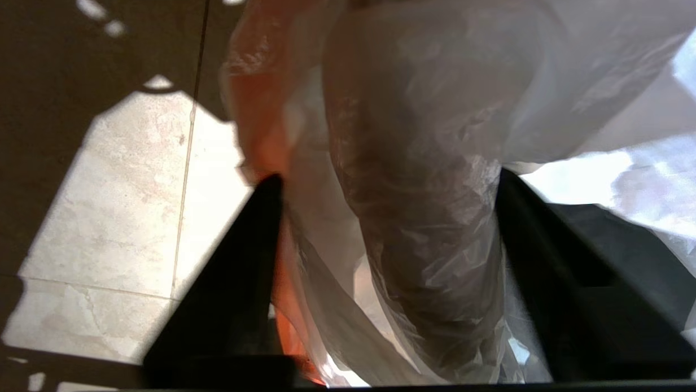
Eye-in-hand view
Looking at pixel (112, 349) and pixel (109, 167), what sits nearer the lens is pixel (109, 167).
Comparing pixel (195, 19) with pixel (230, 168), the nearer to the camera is pixel (195, 19).
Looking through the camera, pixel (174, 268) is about 0.409 m away.
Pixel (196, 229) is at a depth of 0.392 m.
